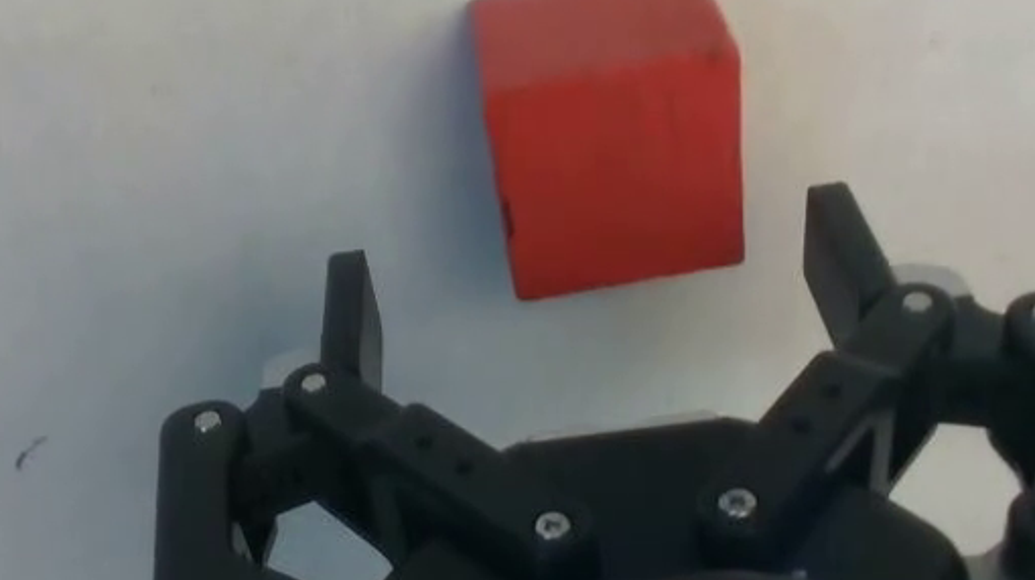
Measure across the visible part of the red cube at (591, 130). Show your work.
Physical span ~ 4.7 cm
Edge pixels: (492, 148), (740, 105)
Span in pixels = sqrt((740 - 492)**2 + (148 - 105)**2) = 252 px
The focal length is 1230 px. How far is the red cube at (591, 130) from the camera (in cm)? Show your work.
Depth = focal length * physical span / span in pixels = 1230 * 4.7 / 252 = 22.9 cm
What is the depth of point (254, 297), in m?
0.321
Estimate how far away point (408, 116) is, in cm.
29.2
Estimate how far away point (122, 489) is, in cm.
35.9
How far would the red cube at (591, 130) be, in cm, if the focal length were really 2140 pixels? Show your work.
Depth = focal length * physical span / span in pixels = 2140 * 4.7 / 252 = 39.9 cm
